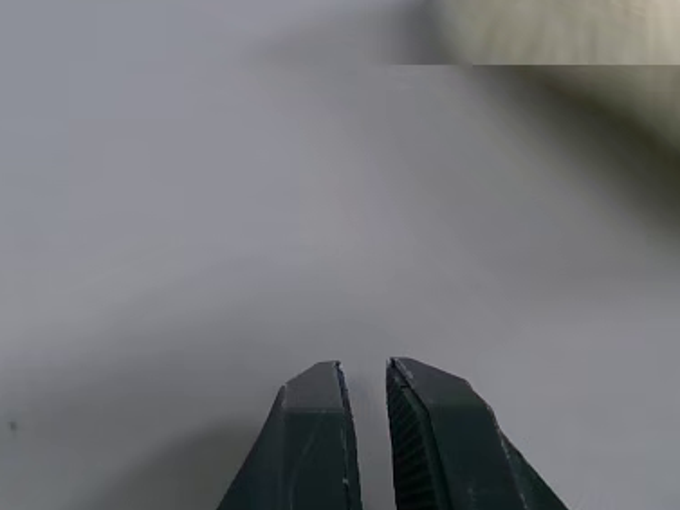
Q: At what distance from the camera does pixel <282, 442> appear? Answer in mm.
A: 72 mm
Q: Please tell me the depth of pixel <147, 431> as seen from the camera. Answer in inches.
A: 4.1 in
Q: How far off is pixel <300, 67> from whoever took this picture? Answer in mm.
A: 179 mm
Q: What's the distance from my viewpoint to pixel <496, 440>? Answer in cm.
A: 7.3 cm
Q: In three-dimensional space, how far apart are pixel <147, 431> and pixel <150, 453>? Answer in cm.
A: 0.4 cm
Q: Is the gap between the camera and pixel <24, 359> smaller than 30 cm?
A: Yes
